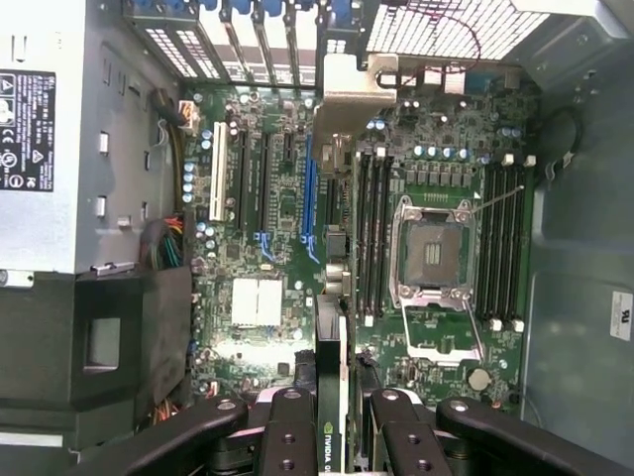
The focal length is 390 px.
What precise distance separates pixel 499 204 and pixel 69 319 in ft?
1.128

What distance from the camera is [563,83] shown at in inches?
11.49

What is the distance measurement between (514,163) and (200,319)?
31.7 centimetres

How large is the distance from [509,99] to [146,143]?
318mm

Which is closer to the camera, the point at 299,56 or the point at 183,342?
the point at 299,56

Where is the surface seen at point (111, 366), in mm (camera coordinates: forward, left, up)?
(229, 122, -73)

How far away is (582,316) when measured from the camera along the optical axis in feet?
0.938

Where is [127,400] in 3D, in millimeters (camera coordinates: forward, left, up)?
(238, 117, -97)

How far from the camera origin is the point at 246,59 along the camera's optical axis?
30.2 centimetres

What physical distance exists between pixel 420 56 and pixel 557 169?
15.0 cm

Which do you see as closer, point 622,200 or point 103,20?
point 103,20

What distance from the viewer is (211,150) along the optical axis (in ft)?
1.153

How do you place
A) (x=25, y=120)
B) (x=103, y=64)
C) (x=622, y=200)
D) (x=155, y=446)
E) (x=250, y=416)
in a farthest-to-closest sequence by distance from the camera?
(x=622, y=200)
(x=103, y=64)
(x=25, y=120)
(x=250, y=416)
(x=155, y=446)

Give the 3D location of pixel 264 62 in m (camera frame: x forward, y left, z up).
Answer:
(0.305, 0.040, 0.141)

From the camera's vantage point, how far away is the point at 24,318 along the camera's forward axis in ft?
0.688

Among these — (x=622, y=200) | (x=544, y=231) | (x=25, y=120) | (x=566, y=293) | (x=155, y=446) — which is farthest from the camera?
(x=544, y=231)

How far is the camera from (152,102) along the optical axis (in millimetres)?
293

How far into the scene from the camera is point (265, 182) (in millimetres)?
352

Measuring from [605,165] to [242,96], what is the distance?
11.52 inches

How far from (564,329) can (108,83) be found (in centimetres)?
37.1

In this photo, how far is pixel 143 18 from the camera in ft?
0.800

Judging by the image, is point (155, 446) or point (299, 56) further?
point (299, 56)

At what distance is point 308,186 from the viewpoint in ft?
1.139
